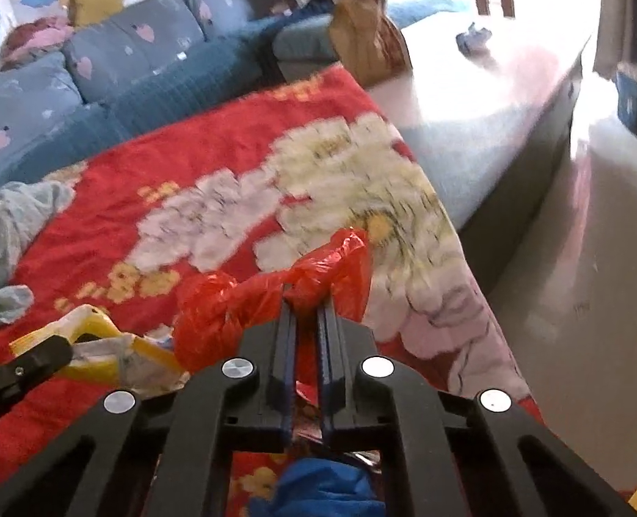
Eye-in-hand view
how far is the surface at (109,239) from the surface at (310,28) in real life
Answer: Approx. 165.7 cm.
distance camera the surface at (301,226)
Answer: Approx. 30.4 cm.
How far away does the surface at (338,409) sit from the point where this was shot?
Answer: Approx. 7.6 cm.
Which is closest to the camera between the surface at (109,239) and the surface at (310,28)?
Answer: The surface at (109,239).
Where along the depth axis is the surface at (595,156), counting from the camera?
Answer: Approx. 109.7 cm.
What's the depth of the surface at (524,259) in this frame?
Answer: Approx. 91.3 cm.
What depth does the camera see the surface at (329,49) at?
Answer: Approx. 154.5 cm.
